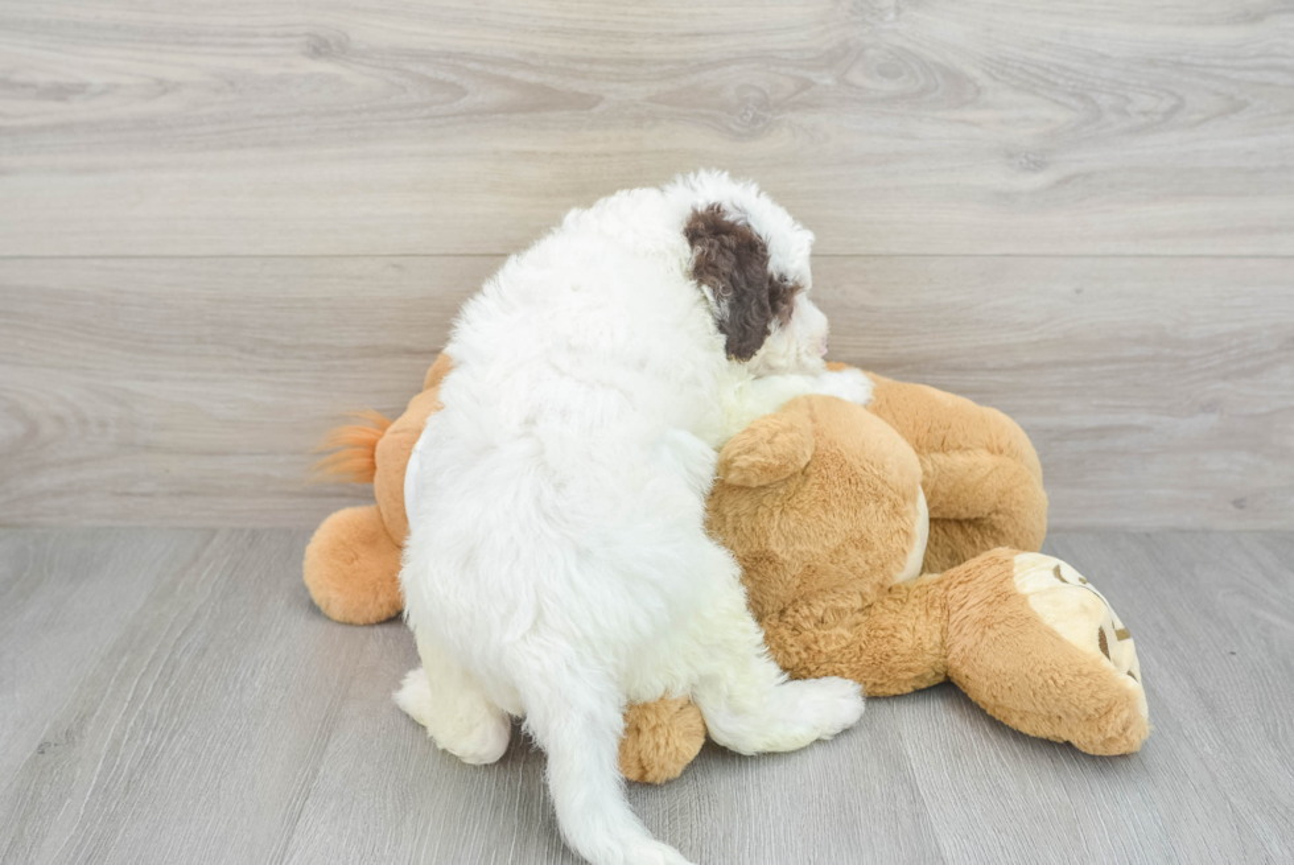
<question>Depth to the stuffed lion toy, please.
1) 208 millimeters 2) 673 millimeters 3) 116 millimeters 4) 374 millimeters</question>
<answer>2</answer>
